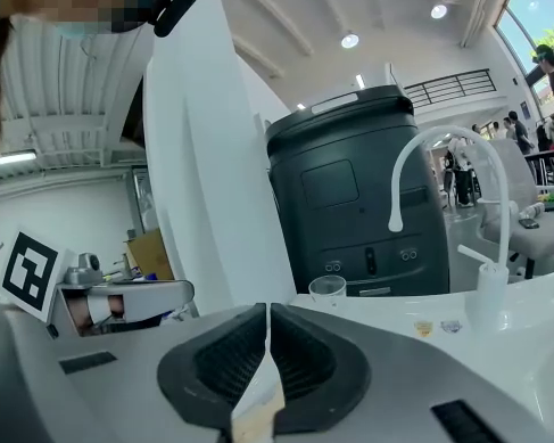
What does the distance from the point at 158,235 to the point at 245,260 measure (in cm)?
116.6

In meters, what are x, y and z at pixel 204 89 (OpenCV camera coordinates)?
(-0.183, -0.339, 0.351)

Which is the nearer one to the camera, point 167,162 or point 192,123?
point 192,123

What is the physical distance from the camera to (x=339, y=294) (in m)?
0.325

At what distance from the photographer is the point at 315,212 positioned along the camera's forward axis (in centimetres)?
52.2

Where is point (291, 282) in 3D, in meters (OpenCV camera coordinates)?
(0.048, 0.197, 0.531)

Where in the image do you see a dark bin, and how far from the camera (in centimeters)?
(356,201), 46.9 centimeters

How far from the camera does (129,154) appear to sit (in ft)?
7.592

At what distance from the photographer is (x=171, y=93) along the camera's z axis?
34.3 centimetres

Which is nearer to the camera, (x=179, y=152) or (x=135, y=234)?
(x=179, y=152)

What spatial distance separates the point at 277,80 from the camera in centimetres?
474.5

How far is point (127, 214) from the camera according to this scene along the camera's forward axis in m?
2.765

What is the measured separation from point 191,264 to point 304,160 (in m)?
0.448

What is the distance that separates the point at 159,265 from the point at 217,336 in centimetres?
141.1

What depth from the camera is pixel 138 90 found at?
4.132 ft

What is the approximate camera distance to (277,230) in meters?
0.511

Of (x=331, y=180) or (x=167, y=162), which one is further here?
(x=331, y=180)

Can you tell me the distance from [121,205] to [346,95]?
401.0cm
